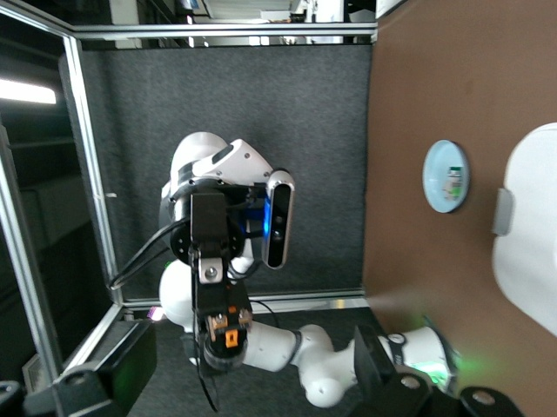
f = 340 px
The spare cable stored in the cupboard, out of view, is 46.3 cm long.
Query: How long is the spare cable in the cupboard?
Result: The spare cable is 46.3 cm long.
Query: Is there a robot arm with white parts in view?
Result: Yes, a robot arm with white parts is in view.
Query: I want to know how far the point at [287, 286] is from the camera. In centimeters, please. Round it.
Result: about 170 centimeters
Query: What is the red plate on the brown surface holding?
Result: The plate is light blue, not red, and it has a small green-and-white item on it.
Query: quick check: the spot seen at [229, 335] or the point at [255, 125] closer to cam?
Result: the spot seen at [229, 335]
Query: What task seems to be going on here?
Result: A robot arm seems to be set up to handle the small item on the plate, though the exact task isn't clear.
